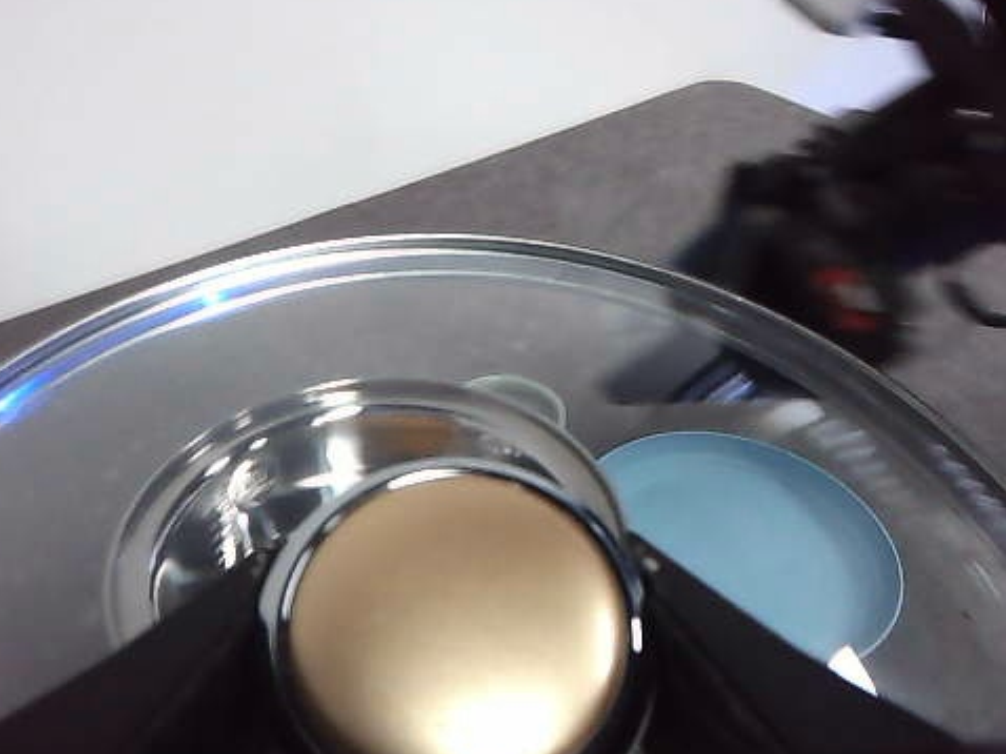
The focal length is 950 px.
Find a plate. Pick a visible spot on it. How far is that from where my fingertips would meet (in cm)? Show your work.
Where the fingertips would meet: pixel (452, 567), depth ≈ 13.3 cm
Plate: pixel (754, 542), depth ≈ 61.1 cm
Ahead = object depth − fingertip depth = 61.1 − 13.3 = 47.8 cm
Right of the fingertips ≈ 19.2 cm
Down from the fingertips ≈ 8.0 cm
Distance = √(ahead² + right² + down²) = √(47.8² + 19.2² + 8.0²) = 52.1 cm
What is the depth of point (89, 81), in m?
0.78
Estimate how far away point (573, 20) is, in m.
1.04
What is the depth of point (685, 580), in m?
0.11
